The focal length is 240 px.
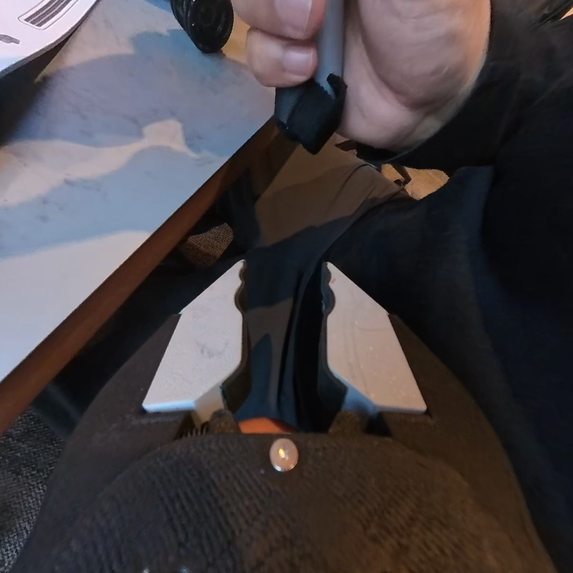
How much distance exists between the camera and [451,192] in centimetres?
18.0

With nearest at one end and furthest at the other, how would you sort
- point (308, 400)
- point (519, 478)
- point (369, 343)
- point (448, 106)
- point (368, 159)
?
1. point (369, 343)
2. point (519, 478)
3. point (448, 106)
4. point (368, 159)
5. point (308, 400)

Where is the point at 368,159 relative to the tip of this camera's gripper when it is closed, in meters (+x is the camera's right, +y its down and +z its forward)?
(0.057, -0.073, 0.015)

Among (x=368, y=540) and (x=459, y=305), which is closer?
(x=368, y=540)

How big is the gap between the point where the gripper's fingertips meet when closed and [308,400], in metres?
0.12

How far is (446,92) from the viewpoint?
0.12 metres

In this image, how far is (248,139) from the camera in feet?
0.47

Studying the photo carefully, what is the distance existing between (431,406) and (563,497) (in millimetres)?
89

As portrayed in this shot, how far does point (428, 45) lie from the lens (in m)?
0.10

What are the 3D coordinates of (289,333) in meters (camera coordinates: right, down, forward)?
(0.003, 0.044, 0.225)

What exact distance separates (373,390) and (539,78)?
0.20m

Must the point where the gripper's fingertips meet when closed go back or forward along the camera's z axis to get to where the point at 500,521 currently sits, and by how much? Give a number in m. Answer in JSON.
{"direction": "back", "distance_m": 0.108}

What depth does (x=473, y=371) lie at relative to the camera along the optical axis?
0.12 metres

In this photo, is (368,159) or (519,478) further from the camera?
(368,159)

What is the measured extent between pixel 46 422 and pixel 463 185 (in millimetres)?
375

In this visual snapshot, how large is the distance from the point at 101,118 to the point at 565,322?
228 millimetres

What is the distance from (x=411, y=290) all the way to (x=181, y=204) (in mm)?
146

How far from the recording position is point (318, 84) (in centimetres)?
10.9

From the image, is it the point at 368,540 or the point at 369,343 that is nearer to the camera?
the point at 368,540

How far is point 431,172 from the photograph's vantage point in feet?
5.42

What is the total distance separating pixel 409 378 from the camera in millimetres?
69

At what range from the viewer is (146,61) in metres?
0.13

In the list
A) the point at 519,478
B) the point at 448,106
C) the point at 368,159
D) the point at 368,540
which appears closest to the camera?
the point at 368,540

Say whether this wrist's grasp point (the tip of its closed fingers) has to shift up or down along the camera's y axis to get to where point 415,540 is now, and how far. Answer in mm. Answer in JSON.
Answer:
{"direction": "down", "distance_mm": 57}

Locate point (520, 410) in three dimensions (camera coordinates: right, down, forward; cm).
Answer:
(10.3, 5.5, 10.6)

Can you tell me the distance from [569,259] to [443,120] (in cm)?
9.1

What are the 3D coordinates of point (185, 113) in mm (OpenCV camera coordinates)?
(-55, -95, 132)
